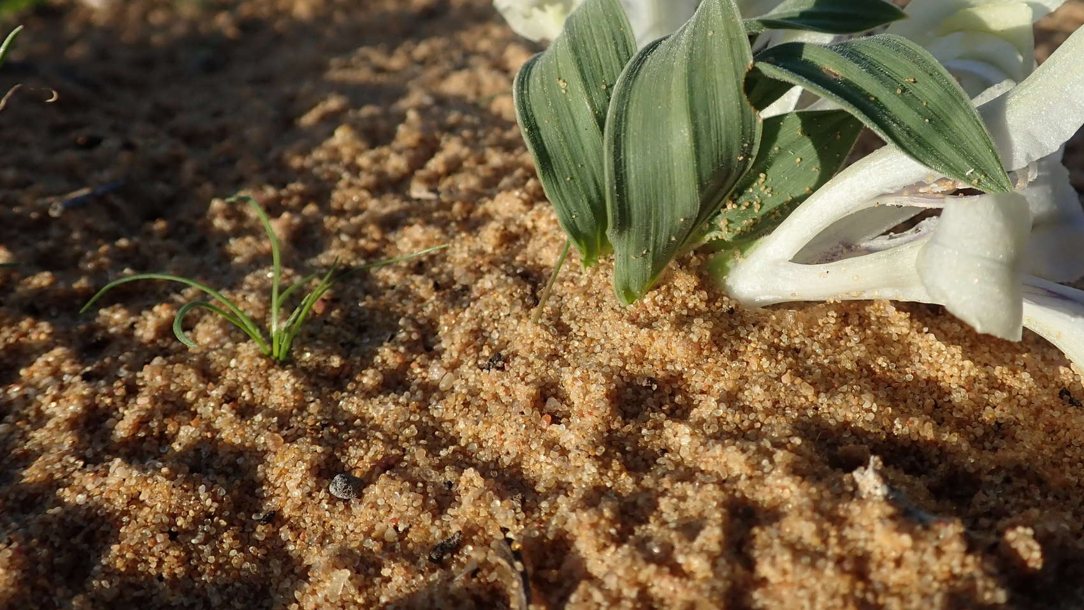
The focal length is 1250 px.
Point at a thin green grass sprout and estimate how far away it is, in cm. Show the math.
Location: (277, 305)
Opposite edges: (81, 312), (441, 247)
Apparent size = √((441 − 81)² + (312 − 247)²) = 366 px
Physical size ≈ 5.7 cm
Depth = focal length × physical size / apparent size = 1250 × 5.7 / 366 = 19.5 cm
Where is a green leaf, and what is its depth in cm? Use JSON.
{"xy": [677, 140], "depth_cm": 17.3}
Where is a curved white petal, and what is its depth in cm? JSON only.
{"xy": [1073, 72], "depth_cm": 16.0}
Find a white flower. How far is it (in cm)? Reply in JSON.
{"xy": [997, 230], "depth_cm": 15.8}
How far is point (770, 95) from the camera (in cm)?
19.0
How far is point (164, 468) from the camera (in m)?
0.18
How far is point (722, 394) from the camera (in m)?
0.18
